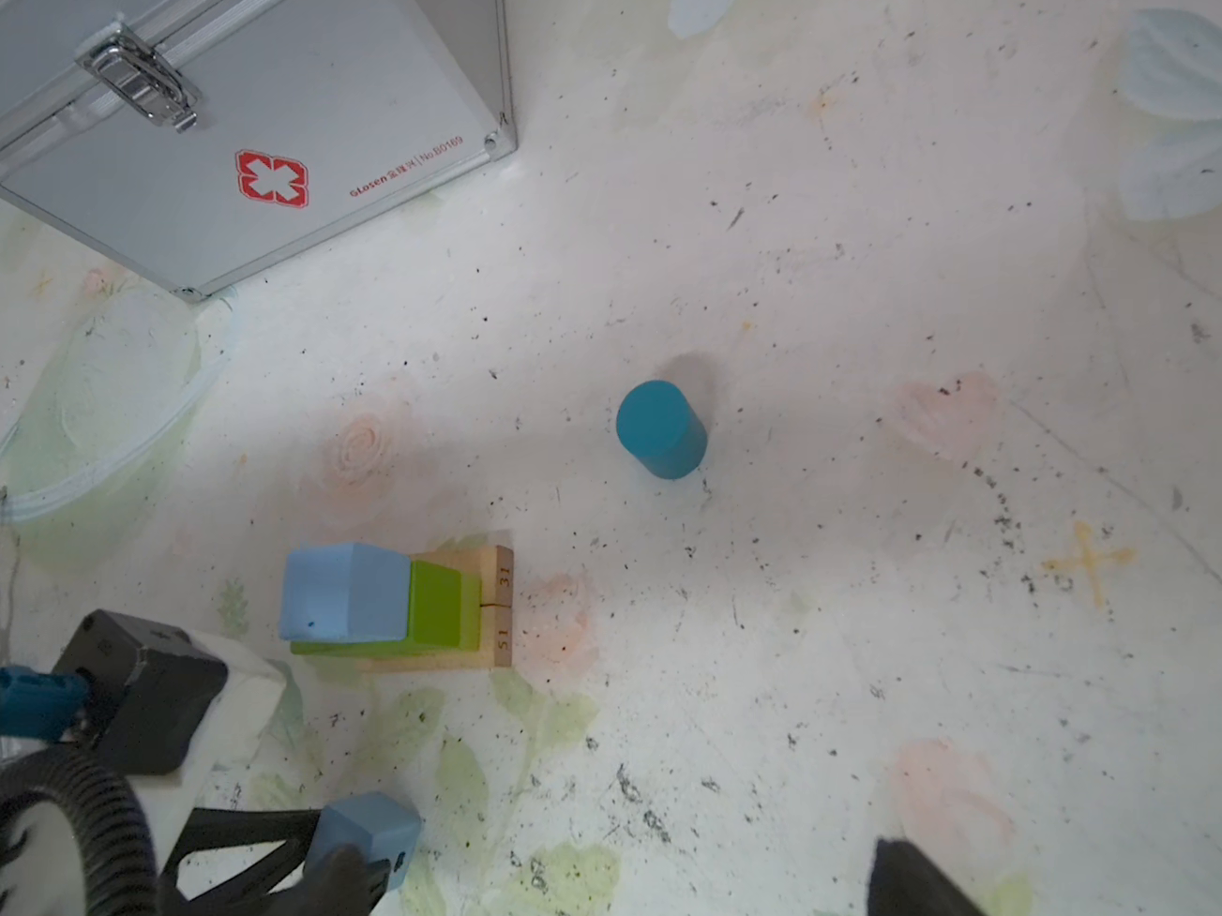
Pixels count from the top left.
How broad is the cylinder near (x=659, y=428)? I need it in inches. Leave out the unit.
1.1

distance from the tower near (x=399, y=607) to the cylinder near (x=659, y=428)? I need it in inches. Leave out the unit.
4.5

